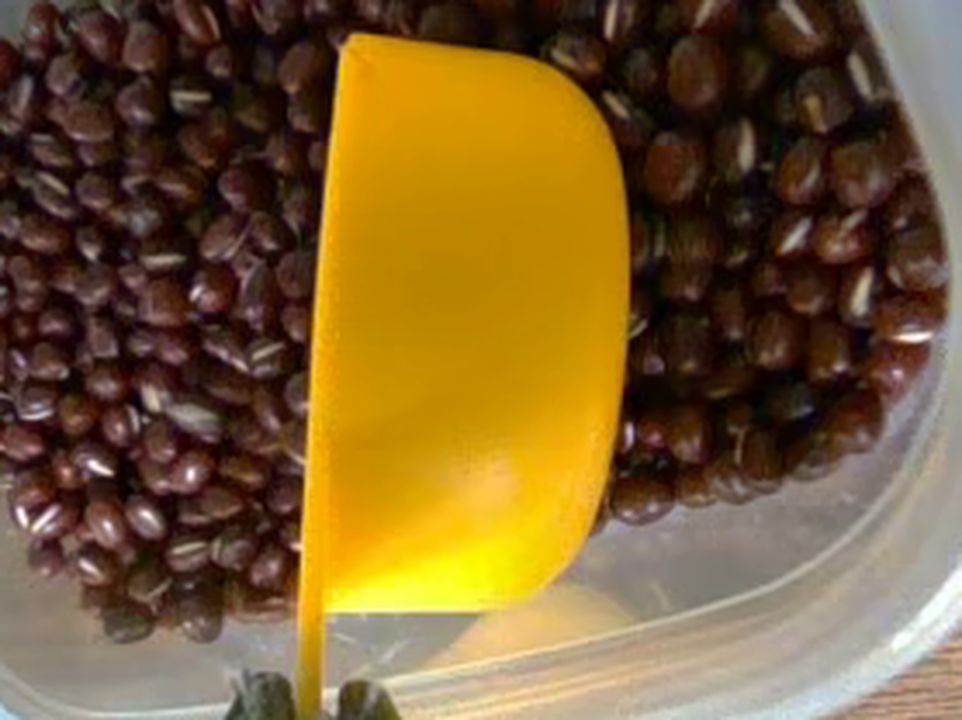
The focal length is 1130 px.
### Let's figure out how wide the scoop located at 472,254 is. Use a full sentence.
The estimated width of the scoop located at 472,254 is 2.9 cm.

